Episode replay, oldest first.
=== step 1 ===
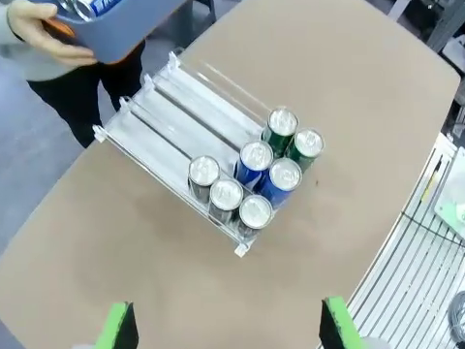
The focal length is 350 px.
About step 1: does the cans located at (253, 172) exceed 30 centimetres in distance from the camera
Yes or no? yes
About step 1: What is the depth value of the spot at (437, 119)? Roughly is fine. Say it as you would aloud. seventy-seven centimetres
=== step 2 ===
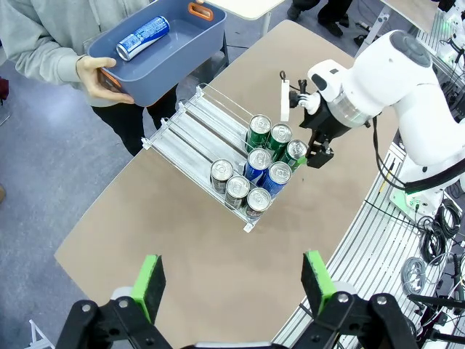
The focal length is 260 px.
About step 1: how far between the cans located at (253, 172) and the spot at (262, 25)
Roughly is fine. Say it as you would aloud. forty-five centimetres
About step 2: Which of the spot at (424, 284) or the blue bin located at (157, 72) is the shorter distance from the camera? the blue bin located at (157, 72)
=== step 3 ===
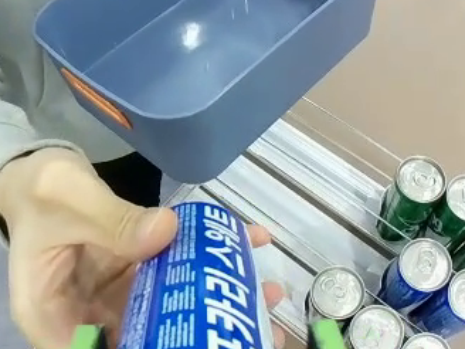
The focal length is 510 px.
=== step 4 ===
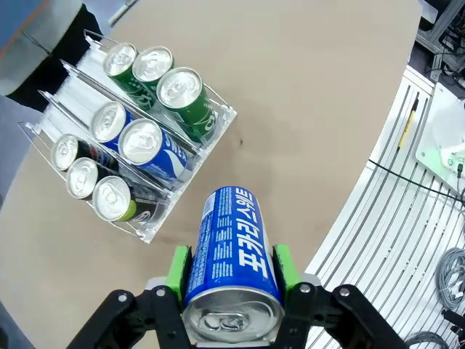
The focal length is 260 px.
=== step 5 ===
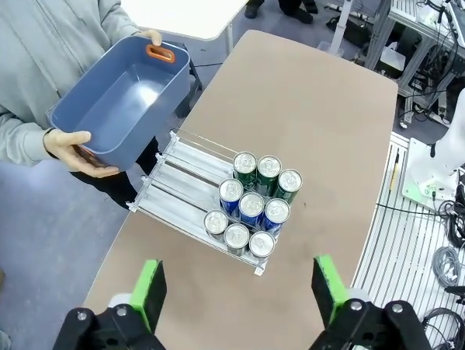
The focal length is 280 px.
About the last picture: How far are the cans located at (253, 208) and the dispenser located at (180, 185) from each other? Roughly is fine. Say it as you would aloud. twenty-five centimetres
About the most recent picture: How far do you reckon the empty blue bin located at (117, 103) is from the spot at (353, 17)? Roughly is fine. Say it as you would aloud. two hundred sixty centimetres
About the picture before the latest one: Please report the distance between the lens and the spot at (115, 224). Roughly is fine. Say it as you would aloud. forty centimetres
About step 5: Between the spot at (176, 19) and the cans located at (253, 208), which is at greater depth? the spot at (176, 19)
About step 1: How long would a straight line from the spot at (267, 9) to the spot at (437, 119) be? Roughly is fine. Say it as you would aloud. fifty-one centimetres
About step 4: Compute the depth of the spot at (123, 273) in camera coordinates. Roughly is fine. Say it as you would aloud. thirty-nine centimetres
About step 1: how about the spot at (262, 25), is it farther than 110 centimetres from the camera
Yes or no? no
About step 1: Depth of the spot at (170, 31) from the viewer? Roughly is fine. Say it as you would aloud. one hundred eighty-three centimetres
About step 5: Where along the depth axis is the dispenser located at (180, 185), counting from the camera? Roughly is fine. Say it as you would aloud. seventy-three centimetres
